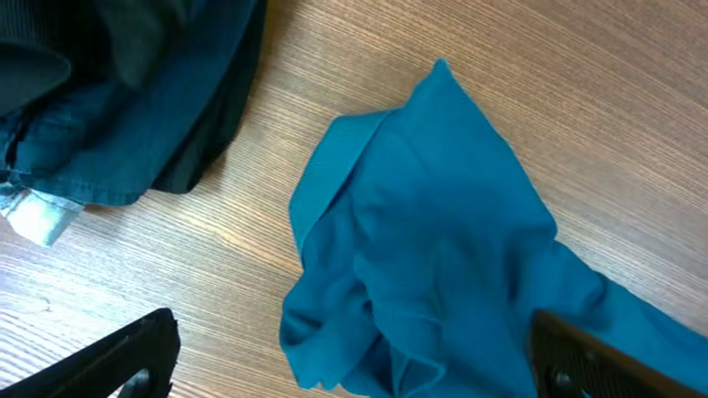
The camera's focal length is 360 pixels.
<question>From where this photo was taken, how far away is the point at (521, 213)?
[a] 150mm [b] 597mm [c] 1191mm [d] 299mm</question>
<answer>d</answer>
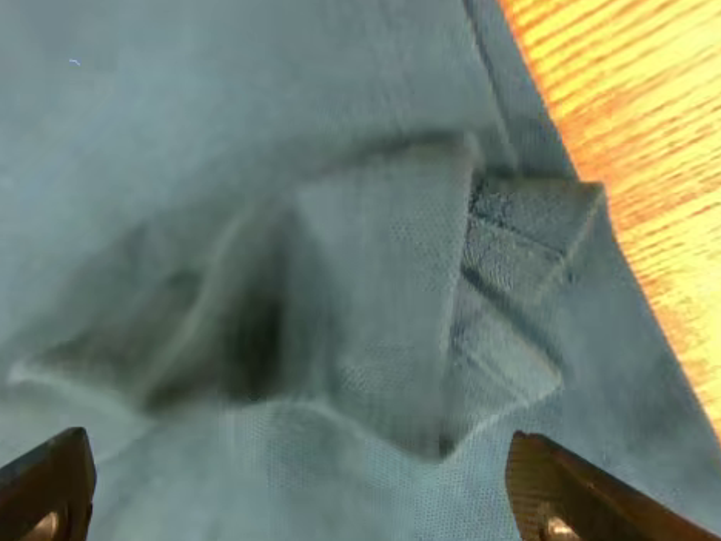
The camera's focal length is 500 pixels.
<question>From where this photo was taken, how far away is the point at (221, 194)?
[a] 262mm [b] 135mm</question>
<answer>b</answer>
